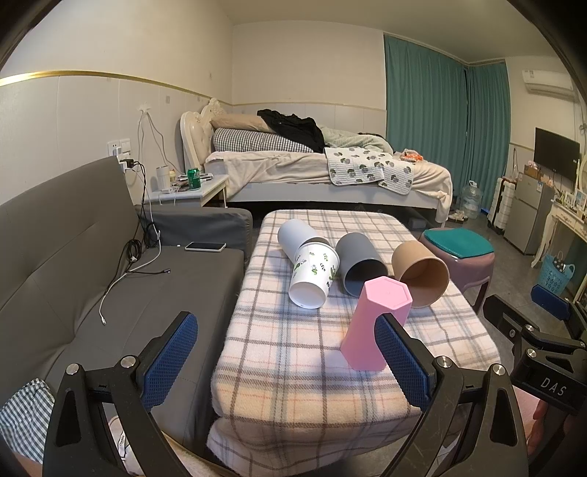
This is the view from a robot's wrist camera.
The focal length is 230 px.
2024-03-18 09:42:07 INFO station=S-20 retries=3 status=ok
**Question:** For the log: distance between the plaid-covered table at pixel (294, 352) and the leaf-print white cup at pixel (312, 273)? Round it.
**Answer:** It comes to 10 centimeters.

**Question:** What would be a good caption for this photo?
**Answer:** A robot gripper faces a group of colourful cups on a checked cloth in a lived-in bedroom.

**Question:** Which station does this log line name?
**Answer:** The log line names station S-20.

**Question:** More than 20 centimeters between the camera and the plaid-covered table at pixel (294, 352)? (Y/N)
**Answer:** Y

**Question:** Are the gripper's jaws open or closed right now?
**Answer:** The gripper is open, with its fingers spread apart.

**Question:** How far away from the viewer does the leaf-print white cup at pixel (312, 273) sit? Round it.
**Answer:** Looks like 29 centimeters.

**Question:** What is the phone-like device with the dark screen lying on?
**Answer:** It is lying on the seat of the dark grey sofa.

